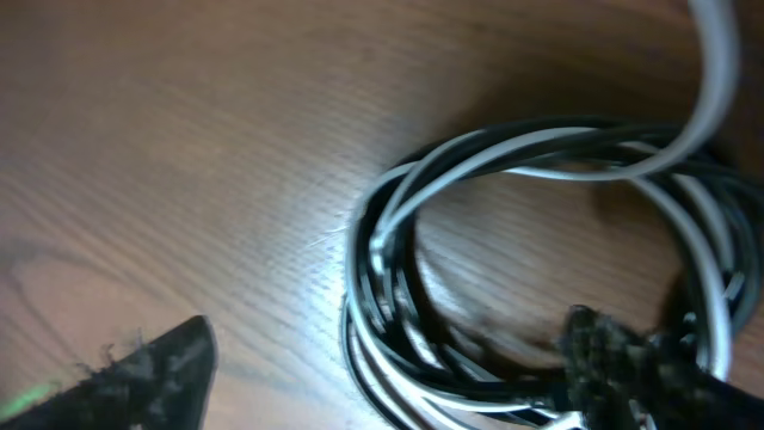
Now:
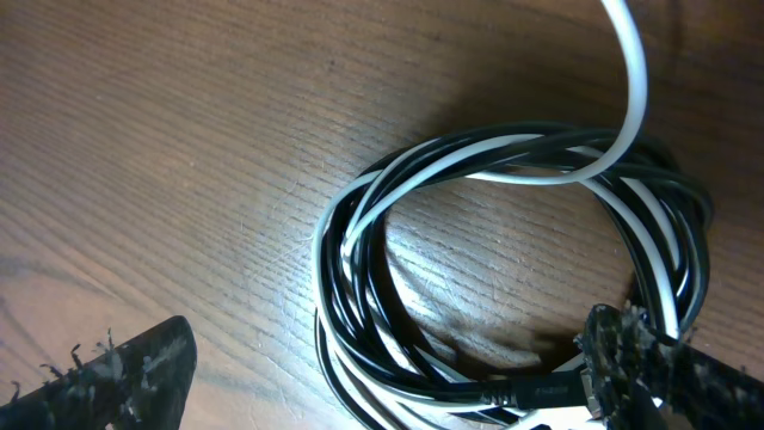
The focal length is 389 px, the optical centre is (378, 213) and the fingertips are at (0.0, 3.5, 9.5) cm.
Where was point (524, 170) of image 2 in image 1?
[568, 165]
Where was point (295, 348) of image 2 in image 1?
[318, 341]
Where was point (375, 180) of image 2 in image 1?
[411, 172]
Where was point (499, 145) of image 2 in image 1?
[546, 138]
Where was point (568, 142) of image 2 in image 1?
[621, 137]
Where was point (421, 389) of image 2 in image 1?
[451, 387]
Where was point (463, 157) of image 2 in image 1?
[507, 149]
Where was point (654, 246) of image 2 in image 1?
[706, 247]
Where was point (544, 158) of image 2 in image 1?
[594, 152]
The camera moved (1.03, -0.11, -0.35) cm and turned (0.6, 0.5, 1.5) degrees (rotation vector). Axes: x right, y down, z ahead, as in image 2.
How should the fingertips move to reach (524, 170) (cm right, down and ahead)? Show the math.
Match in image 1: (568, 165)
Lens distortion: small
Without the rotation = (568, 165) rotated by (-0.6, -0.5, -1.5) degrees = (562, 164)
Disparity in x = 562 - 524 = 38 px
Pixels from centre = 562 - 378 = 184 px
Depth = (focal length * move right - pixels from centre * move ahead) / disparity = (389 * 1.03 - 184 * (-0.35)) / 38 = (400.67 - (-64.4)) / 38 = 465.07 / 38 = 12.2 cm
Right of the camera = (x - centre x) * depth / focal length = (524 - 378) * 12.2 / 389 = 4.6 cm
Down from the camera = (y - centre y) * depth / focal length = (170 - 213) * 12.2 / 389 = -1.3 cm
Offset = (right, down, depth) - fingertips = (4.6, -1.3, 12.2) - (0.0, 3.5, 9.5) = (4.6, -4.8, 2.7) cm
Between the fingers? no
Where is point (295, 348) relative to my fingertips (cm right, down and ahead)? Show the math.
Match in image 1: (318, 341)
Lens distortion: small
Without the rotation = (318, 341) rotated by (-0.6, -0.5, -1.5) degrees = (318, 347)
Disparity in x = 318 - 295 = 23 px
Pixels from centre = 318 - 378 = -60 px
Depth = (focal length * move right - pixels from centre * move ahead) / disparity = (389 * 1.03 - (-60) * (-0.35)) / 23 = (400.67 - 21) / 23 = 379.67 / 23 = 16.5 cm
Right of the camera = (x - centre x) * depth / focal length = (295 - 378) * 16.5 / 389 = -3.5 cm
Down from the camera = (y - centre y) * depth / focal length = (348 - 213) * 16.5 / 389 = 5.7 cm
Offset = (right, down, depth) - fingertips = (-3.5, 5.7, 16.5) - (0.0, 3.5, 9.5) = (-3.5, 2.2, 7.0) cm
Between the fingers? no
